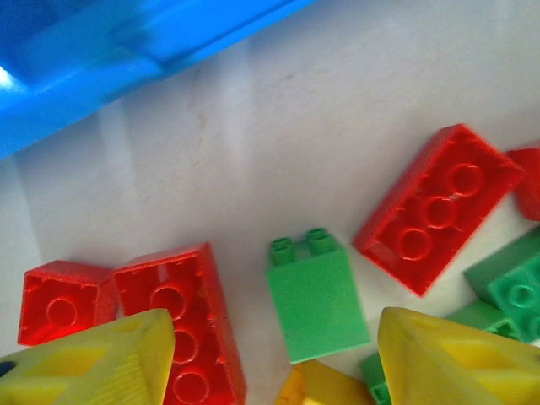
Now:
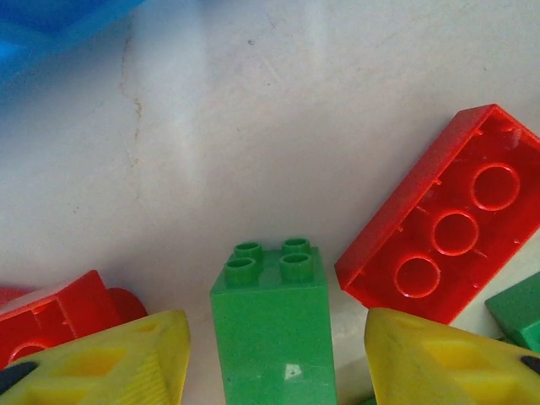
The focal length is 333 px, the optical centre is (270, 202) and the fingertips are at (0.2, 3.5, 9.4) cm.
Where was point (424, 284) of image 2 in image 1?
[419, 250]
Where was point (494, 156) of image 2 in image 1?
[464, 158]
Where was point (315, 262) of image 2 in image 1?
[335, 240]
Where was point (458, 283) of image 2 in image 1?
[442, 249]
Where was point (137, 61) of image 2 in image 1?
[203, 87]
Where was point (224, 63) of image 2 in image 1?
[268, 91]
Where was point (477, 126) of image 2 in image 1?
[450, 139]
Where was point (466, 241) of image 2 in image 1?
[447, 218]
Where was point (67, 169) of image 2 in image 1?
[142, 167]
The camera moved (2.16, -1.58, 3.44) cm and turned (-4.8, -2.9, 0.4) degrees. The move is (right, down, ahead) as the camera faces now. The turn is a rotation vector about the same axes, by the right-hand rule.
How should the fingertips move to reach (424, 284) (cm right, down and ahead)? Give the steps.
Match in image 1: (419, 250)
Lens distortion: small
With the camera's turn undone = (419, 250) rotated by (4.8, 2.9, -0.4) degrees = (439, 221)
Shift in y = 221 - 284 = -63 px
Pixels from centre = 221 - 202 = 19 px
Depth = (focal length · move down - pixels from centre · move ahead) / shift = (333 · (-1.58) - 19 · 3.44) / (-63) = (-526.14 - 65.36) / (-63) = -591.5 / (-63) = 9.4 cm
Right of the camera = (x - centre x) · depth / focal length = (424 - 270) · 9.4 / 333 = 4.3 cm
Down from the camera = (y - centre y) · depth / focal length = (284 - 202) · 9.4 / 333 = 2.3 cm
From the fingertips = (right, down, depth) - fingertips = (4.3, 2.3, 9.4) - (0.2, 3.5, 9.4) = (4.1, -1.2, 0.0) cm
If I closed now, would that point be between the fingertips? maybe
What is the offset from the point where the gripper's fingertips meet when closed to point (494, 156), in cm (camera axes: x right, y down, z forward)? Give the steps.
Match in image 1: (464, 158)
Lens distortion: small
With the camera's turn undone = (464, 158) rotated by (4.8, 2.9, -0.4) degrees = (490, 126)
Shift in y = 126 - 156 = -30 px
Pixels from centre = 126 - 202 = -76 px
Depth = (focal length · move down - pixels from centre · move ahead) / shift = (333 · (-1.58) - (-76) · 3.44) / (-30) = (-526.14 - (-261.44)) / (-30) = -264.7 / (-30) = 8.8 cm
Right of the camera = (x - centre x) · depth / focal length = (494 - 270) · 8.8 / 333 = 5.9 cm
Down from the camera = (y - centre y) · depth / focal length = (156 - 202) · 8.8 / 333 = -1.2 cm
From the fingertips = (right, down, depth) - fingertips = (5.9, -1.2, 8.8) - (0.2, 3.5, 9.4) = (5.7, -4.7, -0.6) cm
If I closed now, would that point be between the fingertips? no
